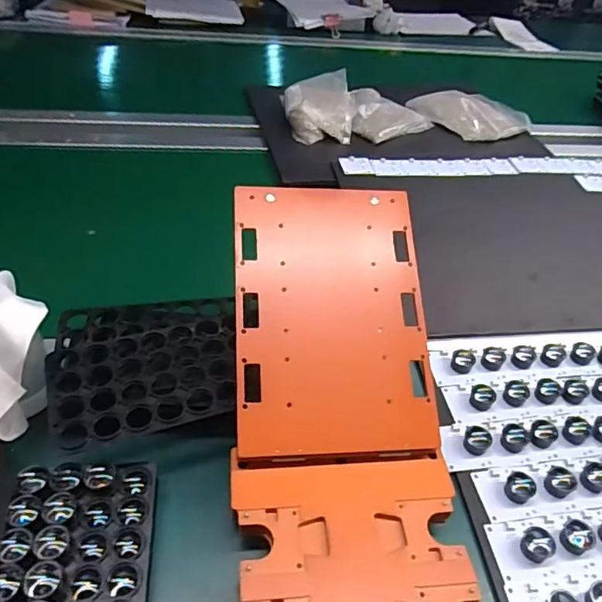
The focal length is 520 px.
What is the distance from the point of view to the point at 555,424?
478mm

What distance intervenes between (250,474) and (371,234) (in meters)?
0.229

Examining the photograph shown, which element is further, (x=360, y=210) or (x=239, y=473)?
(x=360, y=210)

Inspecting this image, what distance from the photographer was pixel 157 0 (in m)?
1.255

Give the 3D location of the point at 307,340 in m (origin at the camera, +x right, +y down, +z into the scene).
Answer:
(0.005, 0.032, 0.428)

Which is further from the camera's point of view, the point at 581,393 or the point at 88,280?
the point at 88,280

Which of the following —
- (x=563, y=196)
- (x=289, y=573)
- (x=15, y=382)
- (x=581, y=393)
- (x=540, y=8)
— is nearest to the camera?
(x=289, y=573)

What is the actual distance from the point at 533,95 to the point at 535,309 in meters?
1.002

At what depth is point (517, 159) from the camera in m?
0.842

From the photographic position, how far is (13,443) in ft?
1.360

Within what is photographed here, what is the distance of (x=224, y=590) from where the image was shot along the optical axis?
1.227 feet

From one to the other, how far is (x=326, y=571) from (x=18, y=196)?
823 millimetres

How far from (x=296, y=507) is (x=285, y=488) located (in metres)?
0.016

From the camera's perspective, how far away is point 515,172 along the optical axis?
824 mm

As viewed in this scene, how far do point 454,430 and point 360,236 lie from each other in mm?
196

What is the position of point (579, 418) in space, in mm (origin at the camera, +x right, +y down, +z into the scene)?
(254, 107, 477)

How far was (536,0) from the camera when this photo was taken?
7.664ft

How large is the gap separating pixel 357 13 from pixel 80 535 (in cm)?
136.5

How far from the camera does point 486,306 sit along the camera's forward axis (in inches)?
24.17

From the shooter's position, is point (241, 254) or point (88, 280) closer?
point (241, 254)

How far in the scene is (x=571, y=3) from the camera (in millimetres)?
2373

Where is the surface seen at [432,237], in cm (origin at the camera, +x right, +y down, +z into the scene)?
(17.4, -8.4, 69.4)

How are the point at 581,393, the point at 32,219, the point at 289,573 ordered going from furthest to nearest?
the point at 32,219 > the point at 581,393 > the point at 289,573
